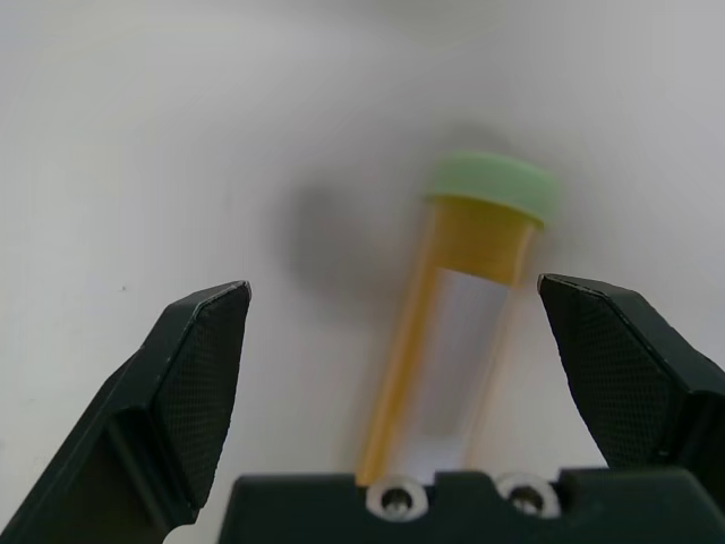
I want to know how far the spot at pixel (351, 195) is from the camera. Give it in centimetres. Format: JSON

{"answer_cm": 13.1}

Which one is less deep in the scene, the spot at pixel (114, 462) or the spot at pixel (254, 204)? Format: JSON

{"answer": "spot at pixel (114, 462)"}

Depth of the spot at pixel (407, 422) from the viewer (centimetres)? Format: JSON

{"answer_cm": 11.5}

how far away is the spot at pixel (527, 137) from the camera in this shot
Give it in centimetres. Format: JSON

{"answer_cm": 12.7}

